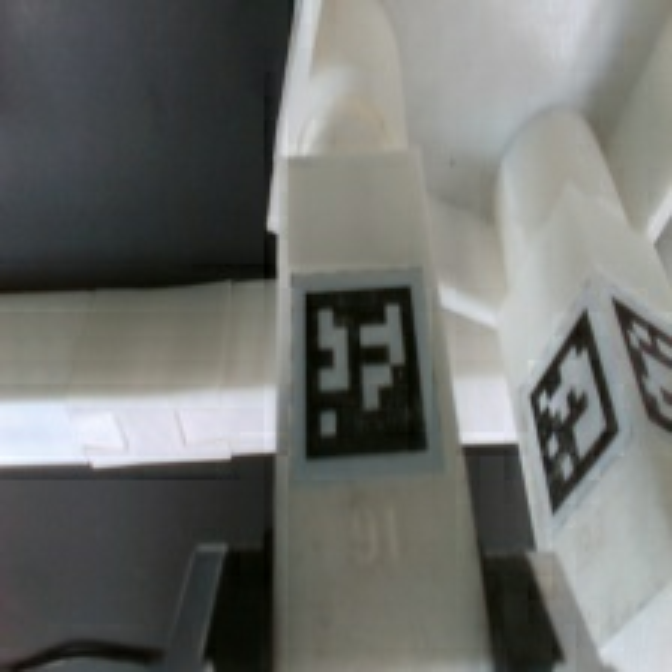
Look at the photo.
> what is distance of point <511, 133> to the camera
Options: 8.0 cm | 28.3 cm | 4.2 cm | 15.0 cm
15.0 cm
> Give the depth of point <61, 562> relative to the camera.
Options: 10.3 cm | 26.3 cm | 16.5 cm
26.3 cm
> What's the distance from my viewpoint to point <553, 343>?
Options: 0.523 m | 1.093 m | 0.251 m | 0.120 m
0.120 m
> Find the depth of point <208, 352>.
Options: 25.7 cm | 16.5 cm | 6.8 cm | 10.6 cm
16.5 cm
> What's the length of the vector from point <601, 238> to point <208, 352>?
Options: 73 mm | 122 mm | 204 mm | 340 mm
122 mm
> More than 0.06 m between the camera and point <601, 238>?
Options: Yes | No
Yes
